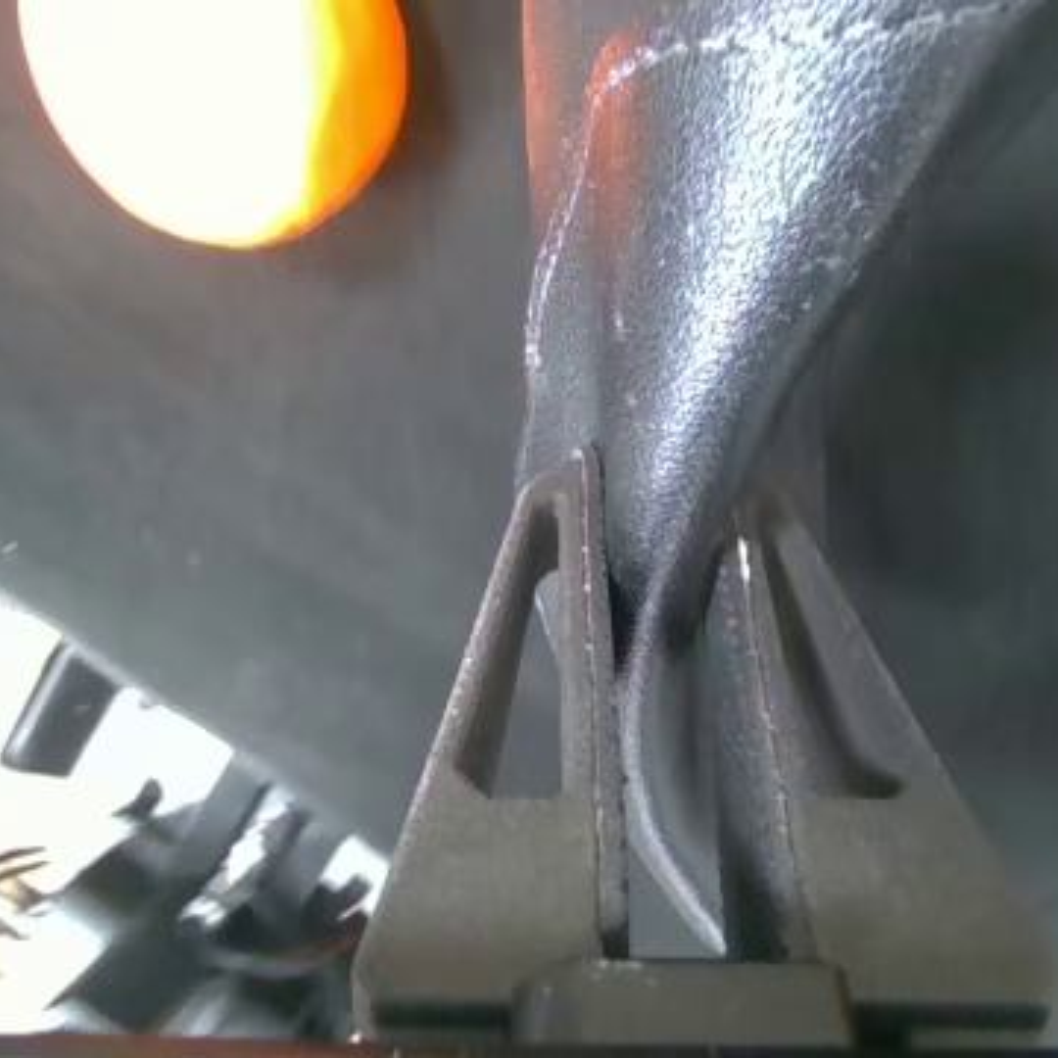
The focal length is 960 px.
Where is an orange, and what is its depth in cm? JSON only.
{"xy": [216, 107], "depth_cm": 18.2}
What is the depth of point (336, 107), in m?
0.185
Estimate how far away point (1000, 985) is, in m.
0.076
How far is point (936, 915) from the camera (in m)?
0.080
